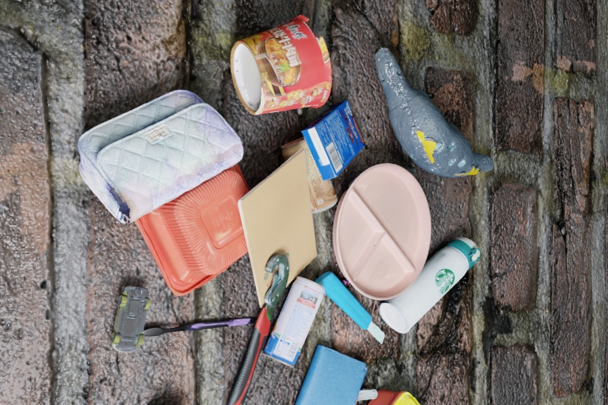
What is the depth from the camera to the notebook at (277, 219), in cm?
92.6
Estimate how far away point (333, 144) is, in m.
0.982
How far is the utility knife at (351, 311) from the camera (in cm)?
105.9
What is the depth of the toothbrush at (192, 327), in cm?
91.9
